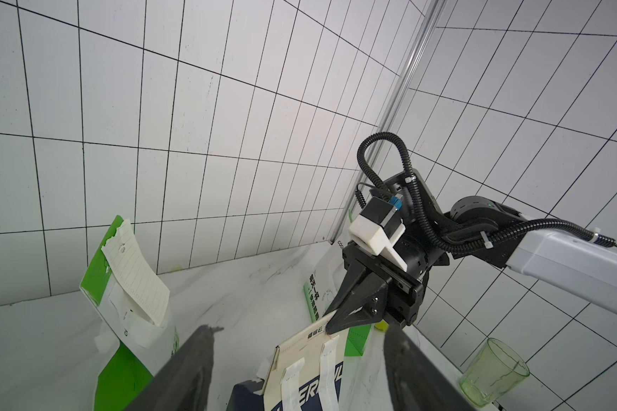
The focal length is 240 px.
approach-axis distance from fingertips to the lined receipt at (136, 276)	18 centimeters
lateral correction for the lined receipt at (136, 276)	left
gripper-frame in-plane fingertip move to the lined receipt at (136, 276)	left: 21 centimeters / down: 14 centimeters
